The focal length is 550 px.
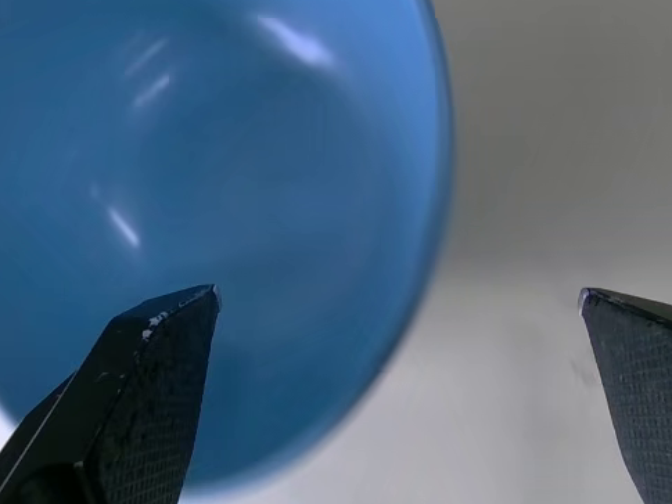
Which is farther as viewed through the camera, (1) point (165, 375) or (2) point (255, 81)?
(2) point (255, 81)

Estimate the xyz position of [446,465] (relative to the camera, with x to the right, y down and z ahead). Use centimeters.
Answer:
(2.4, 4.6, 11.5)

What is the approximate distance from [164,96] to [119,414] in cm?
10.7

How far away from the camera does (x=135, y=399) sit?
66 mm

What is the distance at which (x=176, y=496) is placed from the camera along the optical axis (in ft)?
0.257

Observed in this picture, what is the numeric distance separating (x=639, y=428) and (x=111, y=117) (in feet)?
0.469

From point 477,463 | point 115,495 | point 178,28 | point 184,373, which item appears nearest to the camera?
point 115,495

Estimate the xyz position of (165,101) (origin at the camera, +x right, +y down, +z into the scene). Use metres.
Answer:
(-0.046, -0.041, 0.149)

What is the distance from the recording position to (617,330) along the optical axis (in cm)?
8.8

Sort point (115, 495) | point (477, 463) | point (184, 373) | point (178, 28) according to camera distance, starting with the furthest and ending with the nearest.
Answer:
point (178, 28) → point (477, 463) → point (184, 373) → point (115, 495)

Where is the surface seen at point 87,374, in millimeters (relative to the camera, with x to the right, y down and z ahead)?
(-30, 15, 67)

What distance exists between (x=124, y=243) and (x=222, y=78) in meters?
0.053

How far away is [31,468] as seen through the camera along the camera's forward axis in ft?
0.186

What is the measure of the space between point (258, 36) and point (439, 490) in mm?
114

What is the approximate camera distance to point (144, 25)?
0.139 meters

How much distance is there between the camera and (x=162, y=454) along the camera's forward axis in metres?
0.074

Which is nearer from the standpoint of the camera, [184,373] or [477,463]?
[184,373]

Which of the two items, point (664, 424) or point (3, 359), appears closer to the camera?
point (664, 424)

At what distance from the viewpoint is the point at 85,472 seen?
0.057m

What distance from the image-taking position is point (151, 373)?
71 millimetres

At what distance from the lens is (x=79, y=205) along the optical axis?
152mm

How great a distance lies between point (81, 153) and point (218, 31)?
5.1cm
